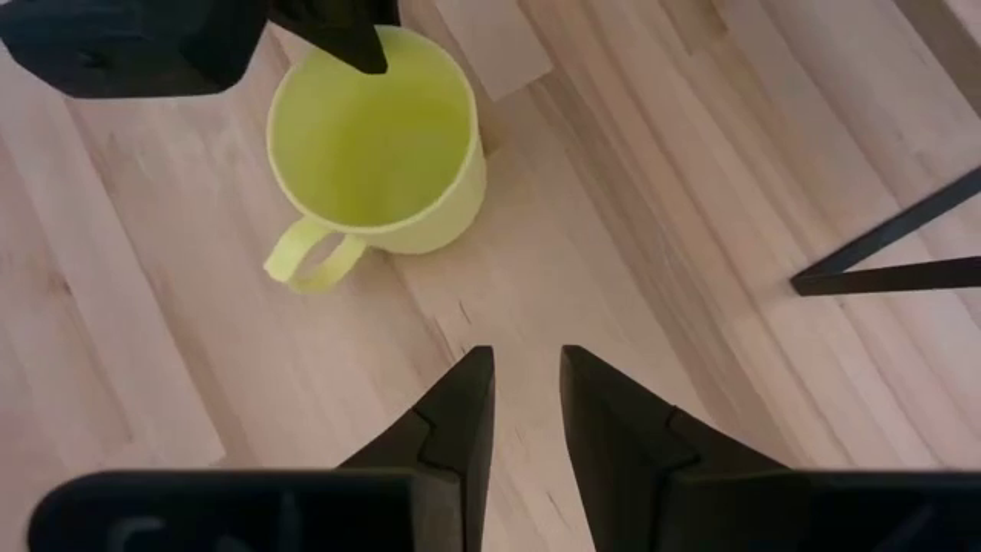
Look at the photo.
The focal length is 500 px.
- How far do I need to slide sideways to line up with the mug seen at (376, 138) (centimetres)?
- left: 7.3 centimetres
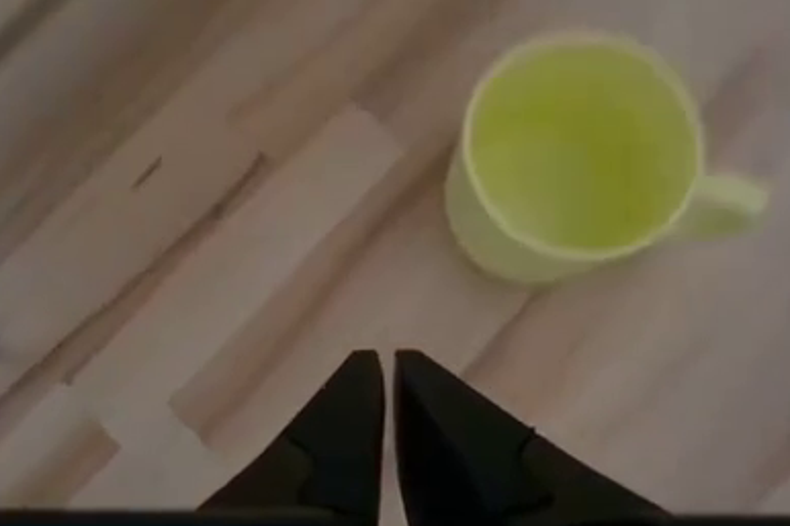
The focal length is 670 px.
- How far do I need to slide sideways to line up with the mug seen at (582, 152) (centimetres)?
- right: 11.0 centimetres
